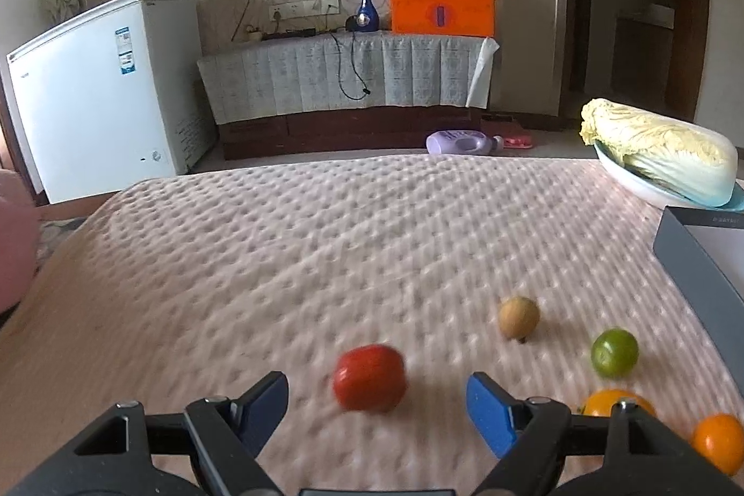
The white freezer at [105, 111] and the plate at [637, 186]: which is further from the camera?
The white freezer
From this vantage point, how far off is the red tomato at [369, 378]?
~17.5 centimeters
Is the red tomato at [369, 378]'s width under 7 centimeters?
Yes
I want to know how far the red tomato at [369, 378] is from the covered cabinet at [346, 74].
~154.5 centimeters
